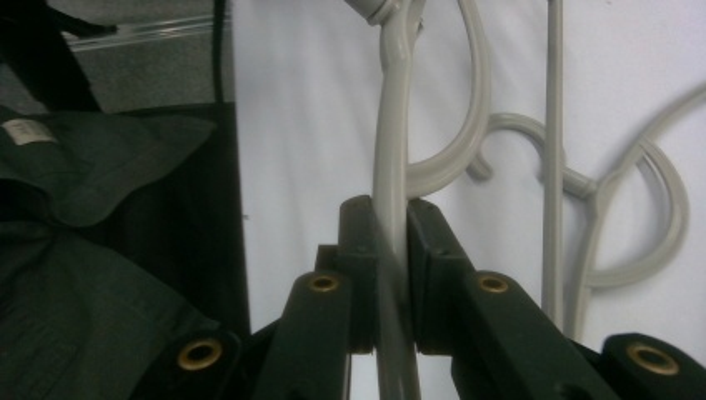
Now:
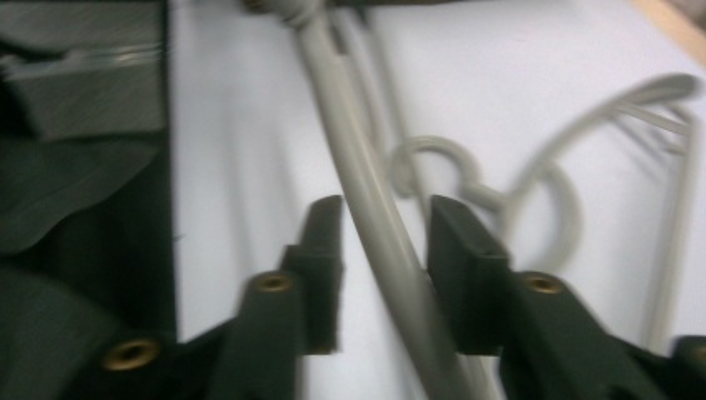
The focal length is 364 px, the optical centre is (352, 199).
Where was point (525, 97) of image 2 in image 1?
[616, 68]
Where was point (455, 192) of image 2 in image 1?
[538, 177]
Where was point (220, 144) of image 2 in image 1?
[282, 119]
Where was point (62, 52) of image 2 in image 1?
[112, 26]
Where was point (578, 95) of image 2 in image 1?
[682, 65]
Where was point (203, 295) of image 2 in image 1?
[271, 278]
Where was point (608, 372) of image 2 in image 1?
on the gripper
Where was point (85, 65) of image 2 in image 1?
[134, 39]
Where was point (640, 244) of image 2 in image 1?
out of view
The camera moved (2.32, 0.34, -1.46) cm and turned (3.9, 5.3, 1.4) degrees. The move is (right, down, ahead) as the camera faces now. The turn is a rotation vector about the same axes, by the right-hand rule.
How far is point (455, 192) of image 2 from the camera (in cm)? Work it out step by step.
Same point in image 1: (538, 177)
Lens distortion: small
Without the rotation = (538, 177) rotated by (-3.9, -5.3, -1.4) degrees = (497, 198)
Parallax in x = 497 - 455 = 42 px
Pixels from centre = 497 - 352 = 145 px
Depth = (focal length * move right - pixels from centre * move ahead) / parallax = (364 * 2.32 - 145 * (-1.46)) / 42 = (844.48 - (-211.7)) / 42 = 1056.18 / 42 = 25.1 cm
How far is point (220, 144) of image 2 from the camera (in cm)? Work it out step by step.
Same point in image 1: (282, 119)
Lens distortion: small
Without the rotation = (282, 119) rotated by (-3.9, -5.3, -1.4) degrees = (246, 145)
Parallax in x = 246 - 220 = 26 px
Pixels from centre = 246 - 352 = -106 px
Depth = (focal length * move right - pixels from centre * move ahead) / parallax = (364 * 2.32 - (-106) * (-1.46)) / 26 = (844.48 - 154.76) / 26 = 689.72 / 26 = 26.5 cm
